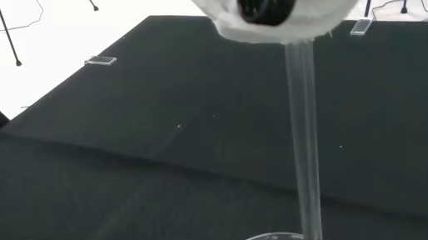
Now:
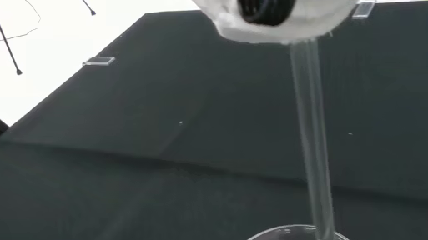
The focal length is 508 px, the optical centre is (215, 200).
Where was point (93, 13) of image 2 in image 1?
[96, 9]
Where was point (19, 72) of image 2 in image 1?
[19, 64]
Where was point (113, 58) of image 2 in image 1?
[114, 58]
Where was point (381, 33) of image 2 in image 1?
[377, 50]
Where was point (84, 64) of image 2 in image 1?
[86, 63]
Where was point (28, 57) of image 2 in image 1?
[29, 48]
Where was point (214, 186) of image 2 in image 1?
[208, 190]
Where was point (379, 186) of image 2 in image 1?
[366, 198]
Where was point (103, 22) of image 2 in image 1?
[106, 19]
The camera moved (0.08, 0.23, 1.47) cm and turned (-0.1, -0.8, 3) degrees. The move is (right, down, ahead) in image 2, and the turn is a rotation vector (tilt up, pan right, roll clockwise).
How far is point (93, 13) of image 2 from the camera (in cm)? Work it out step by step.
Match in image 1: (96, 9)
Lens distortion: small
Without the rotation = (96, 9) rotated by (0.1, 0.8, -3) degrees = (94, 15)
Disparity in y = 15 - 13 = 2 px, too small to triangulate
Depth ~ 310.2 cm
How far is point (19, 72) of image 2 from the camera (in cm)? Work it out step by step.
Match in image 1: (19, 64)
Lens distortion: small
Without the rotation = (19, 64) rotated by (0.1, 0.8, -3) degrees = (20, 74)
Disparity in y = 74 - 72 = 2 px, too small to triangulate
Depth ~ 268.9 cm
